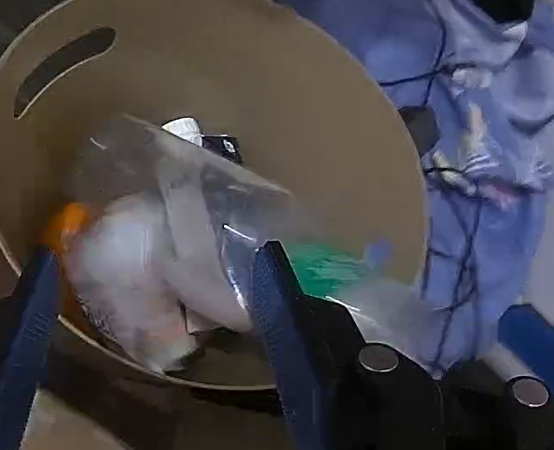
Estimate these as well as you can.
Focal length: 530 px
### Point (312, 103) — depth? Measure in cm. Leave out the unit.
29.8

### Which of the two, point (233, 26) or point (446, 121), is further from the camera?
point (446, 121)

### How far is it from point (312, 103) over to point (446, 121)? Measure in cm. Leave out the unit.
33.7

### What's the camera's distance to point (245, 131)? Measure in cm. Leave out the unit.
32.4

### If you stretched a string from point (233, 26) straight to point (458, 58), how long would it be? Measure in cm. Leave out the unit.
43.8

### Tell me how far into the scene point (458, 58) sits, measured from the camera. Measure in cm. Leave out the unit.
61.7

